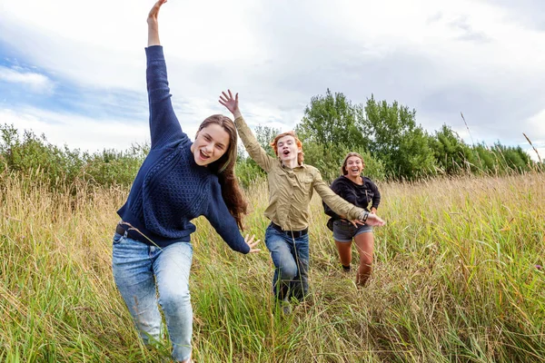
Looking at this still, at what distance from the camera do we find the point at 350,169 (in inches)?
155

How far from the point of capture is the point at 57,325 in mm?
2270

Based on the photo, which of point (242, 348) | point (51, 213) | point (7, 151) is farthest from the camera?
point (7, 151)

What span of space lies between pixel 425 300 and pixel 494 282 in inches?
19.2

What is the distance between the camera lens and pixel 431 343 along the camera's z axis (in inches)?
92.5

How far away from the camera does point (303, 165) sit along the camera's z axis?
345cm

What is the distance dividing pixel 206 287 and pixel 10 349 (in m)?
1.34

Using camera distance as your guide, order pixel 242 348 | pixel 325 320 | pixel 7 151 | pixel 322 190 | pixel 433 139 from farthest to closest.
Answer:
1. pixel 433 139
2. pixel 7 151
3. pixel 322 190
4. pixel 325 320
5. pixel 242 348

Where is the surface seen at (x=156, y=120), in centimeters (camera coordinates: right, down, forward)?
(-75, -40, 226)

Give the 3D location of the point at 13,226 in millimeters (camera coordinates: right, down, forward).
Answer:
(-3131, 543, 4188)

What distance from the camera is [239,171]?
52.9ft

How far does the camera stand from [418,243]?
4.30 meters

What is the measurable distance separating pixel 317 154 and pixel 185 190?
61.6 ft

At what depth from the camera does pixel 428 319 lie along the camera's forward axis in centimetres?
252

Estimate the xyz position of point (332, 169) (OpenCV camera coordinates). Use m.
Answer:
(3.26, -0.66, 18.69)

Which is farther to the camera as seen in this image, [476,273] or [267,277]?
[267,277]

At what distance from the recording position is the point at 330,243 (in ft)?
16.4

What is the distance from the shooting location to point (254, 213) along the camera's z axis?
20.1 feet

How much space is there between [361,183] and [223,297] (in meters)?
2.14

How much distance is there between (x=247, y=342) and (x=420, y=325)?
1.26 metres

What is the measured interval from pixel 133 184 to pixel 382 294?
83.4 inches

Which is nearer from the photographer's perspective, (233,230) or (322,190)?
(233,230)

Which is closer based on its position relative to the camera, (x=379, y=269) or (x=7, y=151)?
(x=379, y=269)
